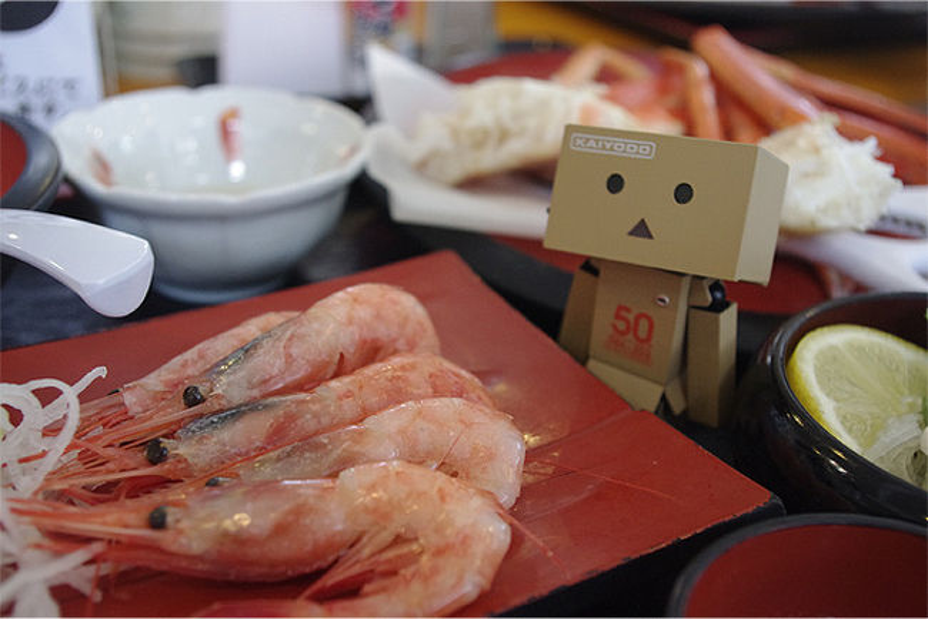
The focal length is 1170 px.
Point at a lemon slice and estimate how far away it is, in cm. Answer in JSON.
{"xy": [858, 381], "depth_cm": 30.6}
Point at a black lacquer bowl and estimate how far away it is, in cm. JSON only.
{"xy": [811, 444], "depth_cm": 27.9}
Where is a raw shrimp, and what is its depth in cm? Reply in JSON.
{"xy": [279, 421], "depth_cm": 27.7}
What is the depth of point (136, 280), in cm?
26.1
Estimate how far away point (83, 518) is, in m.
0.25
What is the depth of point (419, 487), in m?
0.26
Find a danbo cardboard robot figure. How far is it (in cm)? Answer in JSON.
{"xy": [661, 260], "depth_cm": 30.6}
